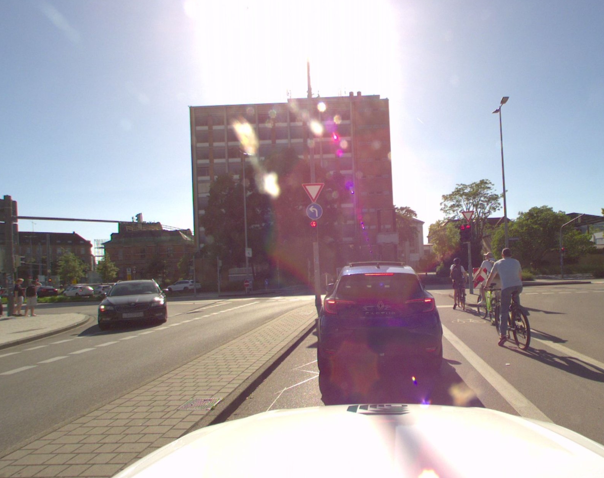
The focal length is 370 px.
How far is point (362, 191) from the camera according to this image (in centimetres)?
7961

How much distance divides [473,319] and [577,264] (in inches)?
1633

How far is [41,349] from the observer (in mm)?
9646

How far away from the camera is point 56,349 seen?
939 cm

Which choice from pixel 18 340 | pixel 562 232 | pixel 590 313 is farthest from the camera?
pixel 562 232

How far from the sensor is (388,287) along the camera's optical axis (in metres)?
4.90

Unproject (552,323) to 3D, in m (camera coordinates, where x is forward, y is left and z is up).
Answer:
(8.01, -6.15, -2.04)

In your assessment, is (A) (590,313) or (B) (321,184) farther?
(B) (321,184)

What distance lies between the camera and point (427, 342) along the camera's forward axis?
459 cm

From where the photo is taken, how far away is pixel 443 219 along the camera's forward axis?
6636cm

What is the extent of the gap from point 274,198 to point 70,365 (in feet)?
148

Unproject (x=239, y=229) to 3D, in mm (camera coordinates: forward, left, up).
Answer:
(52964, 7945, 1126)

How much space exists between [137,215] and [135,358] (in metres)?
24.5

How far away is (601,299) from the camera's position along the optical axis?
38.4 ft

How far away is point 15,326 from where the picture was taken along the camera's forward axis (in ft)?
51.8

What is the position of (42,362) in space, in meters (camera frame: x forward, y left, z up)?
(7.85, 4.70, -2.31)

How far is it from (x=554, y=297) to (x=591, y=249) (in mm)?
40045

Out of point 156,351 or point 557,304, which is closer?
point 156,351

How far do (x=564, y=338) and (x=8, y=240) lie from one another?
25531mm

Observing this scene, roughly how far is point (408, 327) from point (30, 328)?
1452 cm

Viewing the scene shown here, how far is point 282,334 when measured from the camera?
25.9 feet

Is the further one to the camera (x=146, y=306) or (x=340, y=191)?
(x=340, y=191)

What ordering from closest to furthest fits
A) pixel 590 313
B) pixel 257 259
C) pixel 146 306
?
1. pixel 590 313
2. pixel 146 306
3. pixel 257 259
